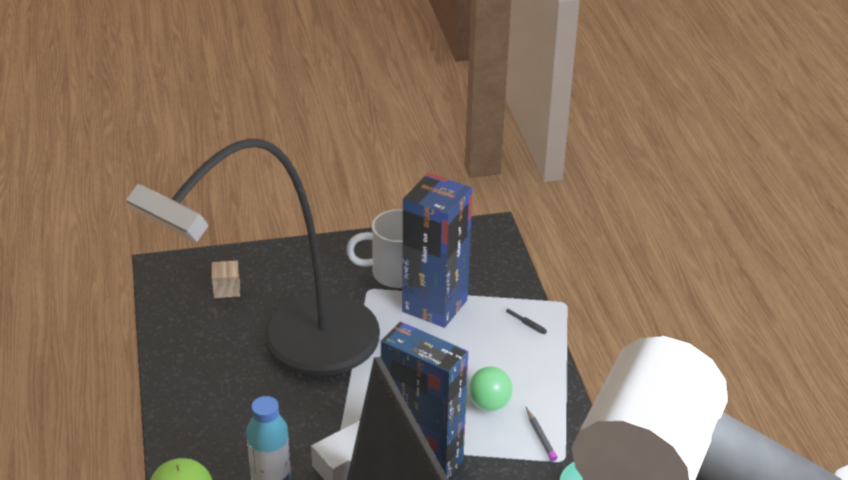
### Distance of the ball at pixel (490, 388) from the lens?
1.7 metres

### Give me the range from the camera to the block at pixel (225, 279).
1.9 metres

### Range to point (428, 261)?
1.8 metres

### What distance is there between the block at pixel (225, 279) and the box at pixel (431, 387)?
0.4 metres

